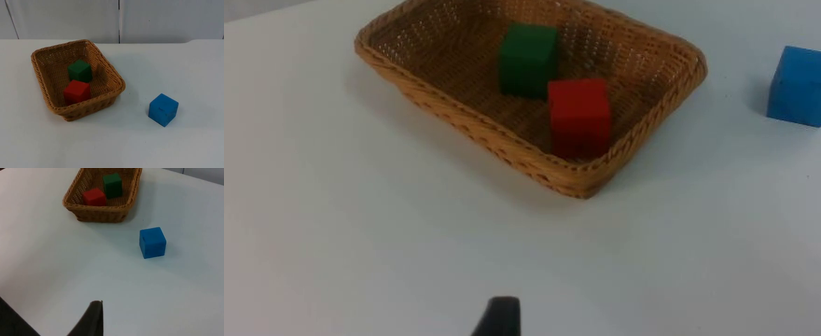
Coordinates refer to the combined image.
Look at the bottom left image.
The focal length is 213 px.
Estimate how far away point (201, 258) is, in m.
0.494
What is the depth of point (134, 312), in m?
0.419
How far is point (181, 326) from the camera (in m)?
0.394
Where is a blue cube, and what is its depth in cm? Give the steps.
Pixel: (153, 242)
Opposite edges: (150, 228), (155, 257)
Apparent size = √((155 − 150)² + (257 − 228)²) = 29 px
True size ≈ 6.9 cm
Distance from the camera = focal length × true size / apparent size = 213 × 6.9 / 29 = 50.7 cm
